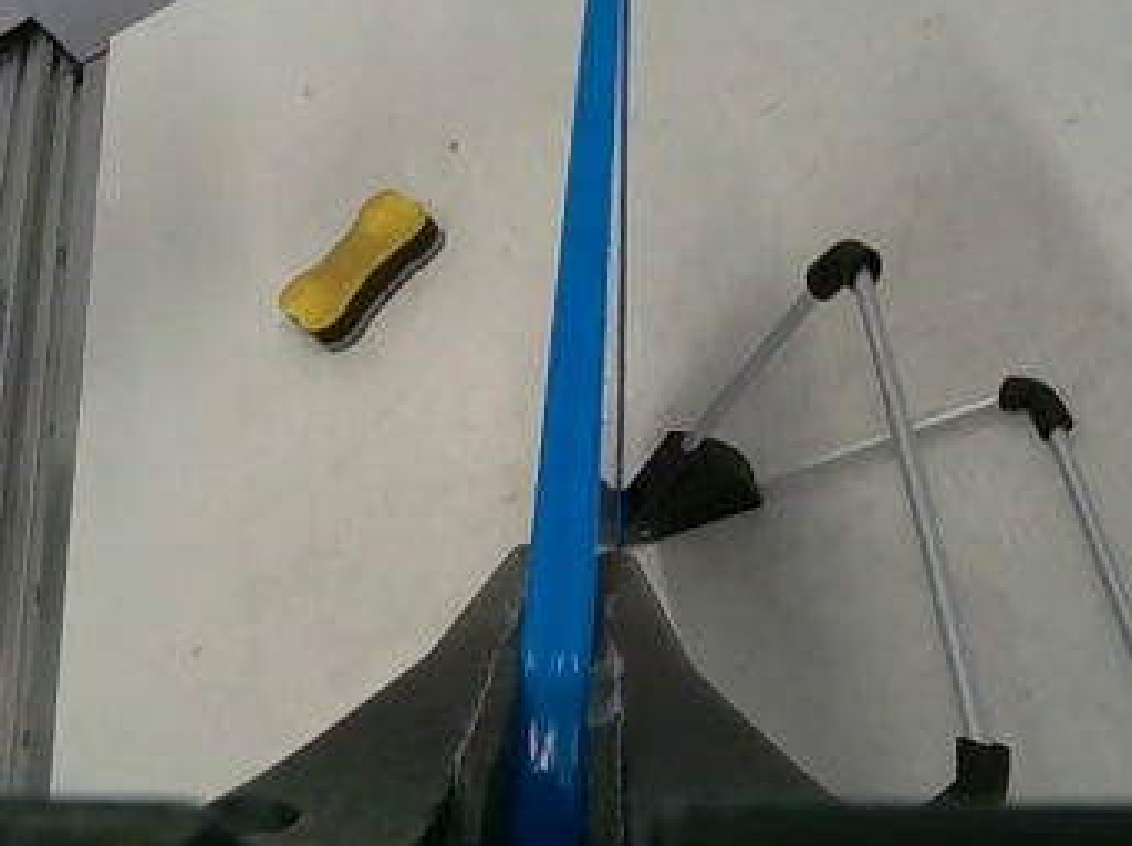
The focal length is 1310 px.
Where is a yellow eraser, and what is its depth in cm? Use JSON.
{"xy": [396, 237], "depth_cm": 55.0}
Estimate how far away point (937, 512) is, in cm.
40.2
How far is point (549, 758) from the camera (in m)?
0.093
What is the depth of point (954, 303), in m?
0.441
